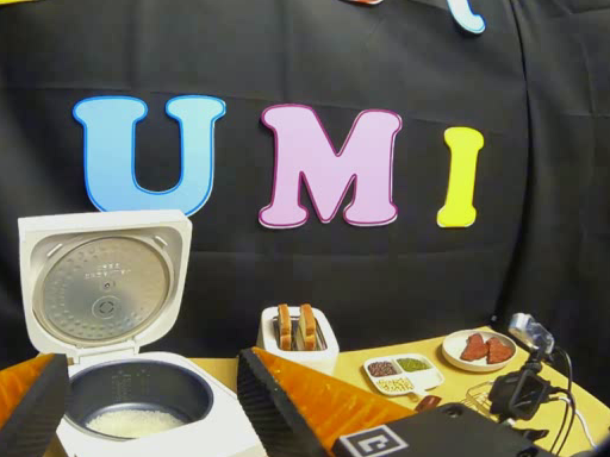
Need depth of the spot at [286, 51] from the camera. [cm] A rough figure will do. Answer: Looks like 81 cm.
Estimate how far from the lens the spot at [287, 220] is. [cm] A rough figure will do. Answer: 88 cm, roughly.
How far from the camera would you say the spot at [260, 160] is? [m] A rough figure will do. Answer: I'd say 0.83 m.
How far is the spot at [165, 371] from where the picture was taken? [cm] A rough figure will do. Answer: That's 52 cm.
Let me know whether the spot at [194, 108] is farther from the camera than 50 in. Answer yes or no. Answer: No.
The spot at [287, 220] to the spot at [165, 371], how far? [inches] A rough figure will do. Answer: My estimate is 19 in.
